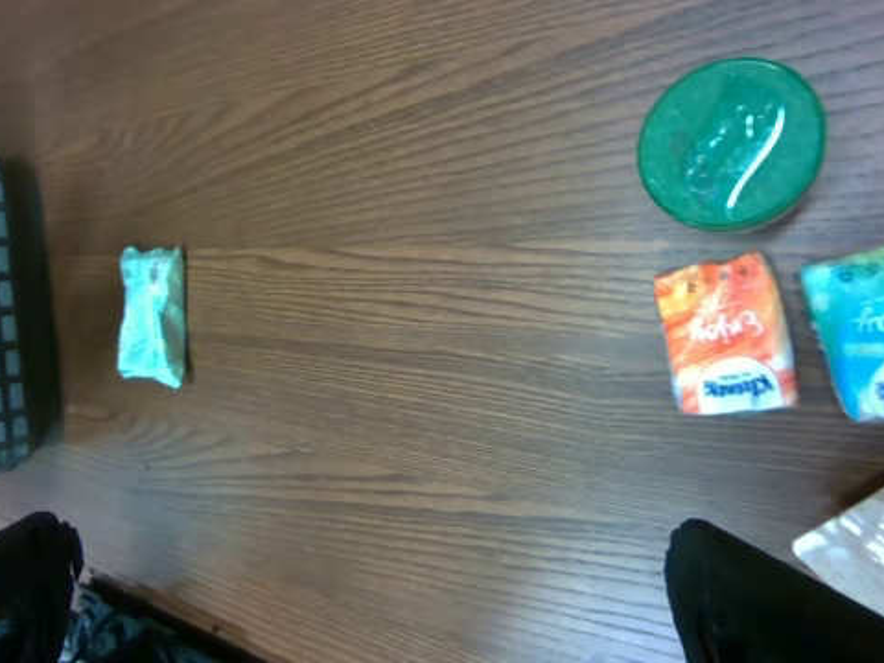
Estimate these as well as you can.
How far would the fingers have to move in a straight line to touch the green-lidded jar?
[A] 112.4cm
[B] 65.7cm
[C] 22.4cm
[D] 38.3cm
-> C
